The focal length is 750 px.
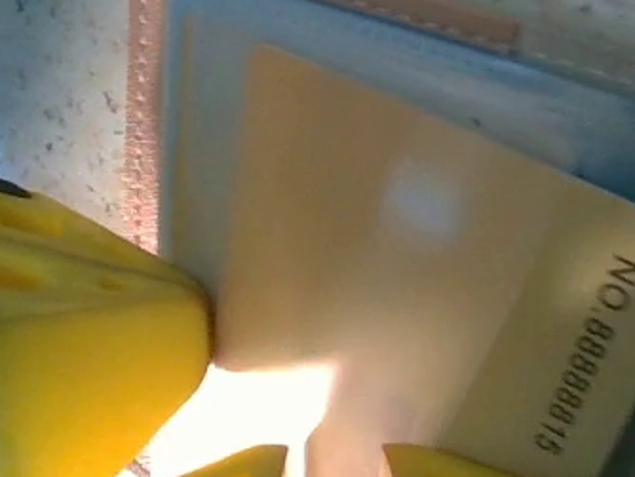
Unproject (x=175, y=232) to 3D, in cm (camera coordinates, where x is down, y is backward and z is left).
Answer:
(-0.1, -11.4, 2.2)

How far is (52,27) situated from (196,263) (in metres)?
0.057

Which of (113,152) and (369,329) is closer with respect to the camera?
(369,329)

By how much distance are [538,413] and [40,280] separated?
6.2 cm

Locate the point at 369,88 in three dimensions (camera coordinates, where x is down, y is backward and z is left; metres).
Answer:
(-0.017, -0.082, -0.006)

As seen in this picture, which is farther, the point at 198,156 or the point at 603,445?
the point at 198,156

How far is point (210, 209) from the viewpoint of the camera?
10.6 centimetres

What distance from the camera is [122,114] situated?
12.8 cm

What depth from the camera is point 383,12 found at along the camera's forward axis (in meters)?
0.086

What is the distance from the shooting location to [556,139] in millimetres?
70

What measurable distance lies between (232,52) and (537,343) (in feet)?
0.170

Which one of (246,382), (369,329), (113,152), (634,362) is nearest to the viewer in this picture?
(634,362)

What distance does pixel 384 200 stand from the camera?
0.275ft

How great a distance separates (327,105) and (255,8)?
17 millimetres

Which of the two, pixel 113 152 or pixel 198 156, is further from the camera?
pixel 113 152

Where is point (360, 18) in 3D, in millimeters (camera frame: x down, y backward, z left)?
(-25, -84, -5)

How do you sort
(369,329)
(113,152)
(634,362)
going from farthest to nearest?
1. (113,152)
2. (369,329)
3. (634,362)

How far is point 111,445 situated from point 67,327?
19mm

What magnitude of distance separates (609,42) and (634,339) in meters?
0.028

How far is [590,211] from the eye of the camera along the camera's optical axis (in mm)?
68

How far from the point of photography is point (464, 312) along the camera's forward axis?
0.261 feet

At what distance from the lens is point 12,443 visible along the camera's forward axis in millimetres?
83

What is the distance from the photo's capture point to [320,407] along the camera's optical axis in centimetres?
10.0
